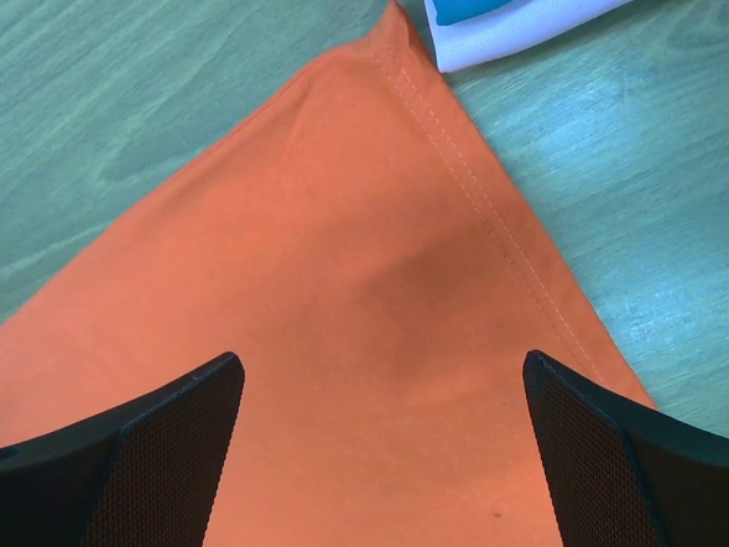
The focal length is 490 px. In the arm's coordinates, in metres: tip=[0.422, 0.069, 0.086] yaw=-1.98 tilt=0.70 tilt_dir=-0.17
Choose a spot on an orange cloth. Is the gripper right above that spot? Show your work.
Orange cloth: pixel (350, 244)
Going straight down, the gripper lands at: (416, 314)
Gap right in the picture ≈ -0.029 m
Gap up in the picture ≈ 0.031 m
Picture right, in the arm's axes = (cos(yaw), sin(yaw)) = (cos(-1.98), sin(-1.98)) = (-0.398, -0.917)
Picture up, in the arm's axes = (-sin(yaw), cos(yaw)) = (0.917, -0.398)
Move = gap right × picture right + gap up × picture up = -0.029 × (-0.398, -0.917) + 0.031 × (0.917, -0.398) = (0.040, 0.014) m
Target = tip + move = (0.422, 0.069) + (0.040, 0.014) = (0.462, 0.083) m
Length of the move = √(0.040² + 0.014²) = 0.042 m
Lined up (within 0.02 m)? 0.042 ≥ 0.02, so no
